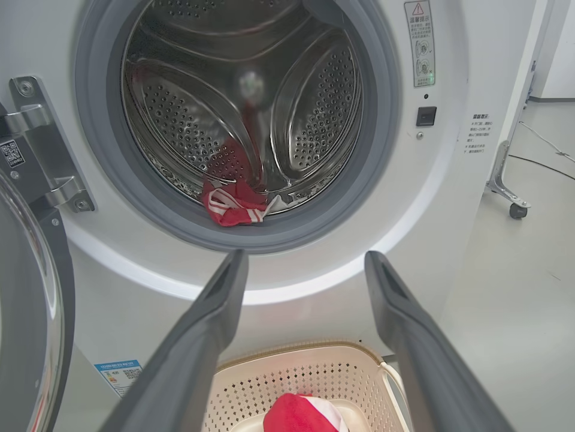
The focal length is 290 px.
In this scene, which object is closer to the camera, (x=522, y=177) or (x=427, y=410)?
(x=427, y=410)

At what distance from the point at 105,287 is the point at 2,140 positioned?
0.198 m

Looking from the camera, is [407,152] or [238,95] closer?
[407,152]

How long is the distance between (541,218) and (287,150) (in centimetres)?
95.5

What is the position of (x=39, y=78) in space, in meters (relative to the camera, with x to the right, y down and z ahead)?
(-0.226, -0.125, 0.278)

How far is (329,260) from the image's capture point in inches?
16.17

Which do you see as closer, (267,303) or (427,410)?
(427,410)

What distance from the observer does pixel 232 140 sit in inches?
27.21

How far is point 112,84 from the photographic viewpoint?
0.960ft

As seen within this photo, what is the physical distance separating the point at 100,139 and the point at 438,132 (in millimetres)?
366

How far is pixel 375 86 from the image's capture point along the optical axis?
0.989 ft

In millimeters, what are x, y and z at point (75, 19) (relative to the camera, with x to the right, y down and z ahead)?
(-181, -167, 259)

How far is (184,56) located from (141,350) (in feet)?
1.753

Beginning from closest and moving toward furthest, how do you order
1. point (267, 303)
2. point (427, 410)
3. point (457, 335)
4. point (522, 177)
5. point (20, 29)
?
point (427, 410) < point (20, 29) < point (267, 303) < point (457, 335) < point (522, 177)

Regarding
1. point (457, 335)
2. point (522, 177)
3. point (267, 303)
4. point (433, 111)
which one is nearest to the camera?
point (433, 111)

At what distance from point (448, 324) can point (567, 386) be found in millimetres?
230

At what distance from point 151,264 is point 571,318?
87.8cm

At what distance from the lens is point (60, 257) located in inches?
11.53

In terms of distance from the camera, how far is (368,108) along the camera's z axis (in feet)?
1.089

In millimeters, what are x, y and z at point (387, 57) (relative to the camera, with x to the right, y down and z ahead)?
(100, -157, 288)

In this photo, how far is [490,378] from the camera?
0.494 metres

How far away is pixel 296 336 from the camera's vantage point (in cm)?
45.9

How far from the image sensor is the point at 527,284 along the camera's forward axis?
0.698 m
